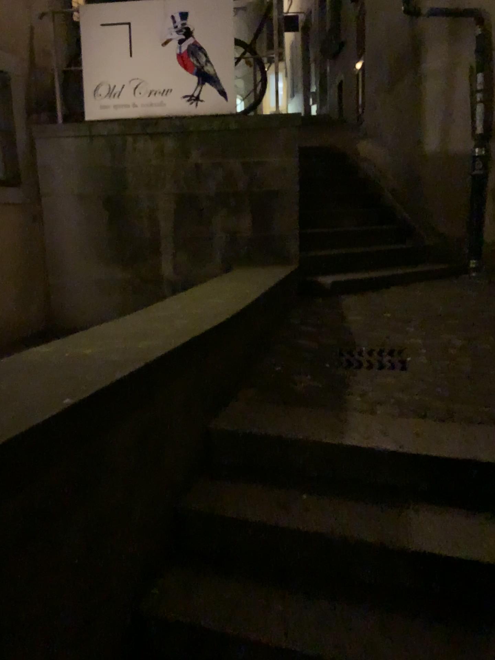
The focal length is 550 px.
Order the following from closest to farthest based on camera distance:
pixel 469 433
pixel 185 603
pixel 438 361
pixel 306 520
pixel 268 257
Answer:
pixel 185 603 → pixel 306 520 → pixel 469 433 → pixel 438 361 → pixel 268 257

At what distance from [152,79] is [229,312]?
113 inches

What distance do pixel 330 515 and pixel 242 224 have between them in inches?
125

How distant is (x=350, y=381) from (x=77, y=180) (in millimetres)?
3158

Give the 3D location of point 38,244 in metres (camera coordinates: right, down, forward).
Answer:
(-1.74, -0.65, 4.61)

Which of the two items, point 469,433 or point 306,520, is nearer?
point 306,520

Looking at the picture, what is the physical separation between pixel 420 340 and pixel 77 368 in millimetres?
2229

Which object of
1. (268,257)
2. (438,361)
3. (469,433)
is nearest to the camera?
(469,433)

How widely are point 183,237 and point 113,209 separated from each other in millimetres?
632

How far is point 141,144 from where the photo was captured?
14.8ft

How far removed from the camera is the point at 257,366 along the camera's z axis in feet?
9.19

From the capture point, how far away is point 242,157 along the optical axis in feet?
14.6

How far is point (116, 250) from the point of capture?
15.4 ft

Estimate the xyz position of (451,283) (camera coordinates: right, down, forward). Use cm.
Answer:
(177, -34, 475)

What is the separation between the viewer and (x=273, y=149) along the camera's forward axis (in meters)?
4.45

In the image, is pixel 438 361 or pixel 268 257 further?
pixel 268 257

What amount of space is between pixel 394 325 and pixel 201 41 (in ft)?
9.06

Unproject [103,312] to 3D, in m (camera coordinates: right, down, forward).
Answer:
(-1.26, -0.09, 4.82)

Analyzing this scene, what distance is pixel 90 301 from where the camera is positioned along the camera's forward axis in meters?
4.80

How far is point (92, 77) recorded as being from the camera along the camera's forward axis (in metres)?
4.49

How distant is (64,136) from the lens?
4.53 metres

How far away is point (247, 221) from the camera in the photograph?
179 inches

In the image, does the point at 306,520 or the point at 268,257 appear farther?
the point at 268,257
